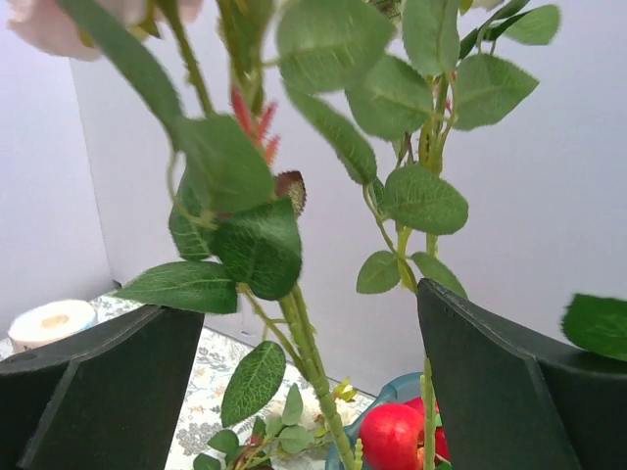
Measured from the camera, the closer of the point at [460, 305] and the point at [92, 349] is the point at [92, 349].
The distance from the camera to the point at [521, 27] is 182 millimeters.
Looking through the camera, the point at [334, 205] is about 553 millimeters away.
The point at [334, 205] and the point at [140, 227] are 458 millimeters apart.
Of the point at [576, 454] and the point at [215, 55], the one farther from the camera is the point at [215, 55].
The camera sees the point at [140, 227] at a depth of 794 millimeters.
In the real scene, the point at [92, 349] and the point at [215, 55] are separated by 588 millimeters, point to point.
